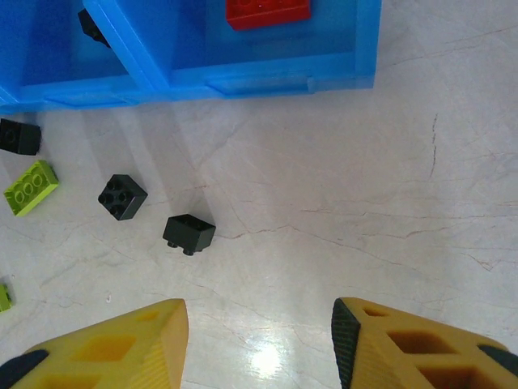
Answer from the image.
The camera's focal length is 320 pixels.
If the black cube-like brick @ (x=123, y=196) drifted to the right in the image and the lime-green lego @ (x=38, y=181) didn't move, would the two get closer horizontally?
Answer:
No
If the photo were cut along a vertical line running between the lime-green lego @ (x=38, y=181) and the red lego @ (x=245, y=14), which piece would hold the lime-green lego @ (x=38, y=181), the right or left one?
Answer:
Left
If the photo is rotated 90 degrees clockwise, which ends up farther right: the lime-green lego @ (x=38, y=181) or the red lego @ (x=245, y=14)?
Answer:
The red lego
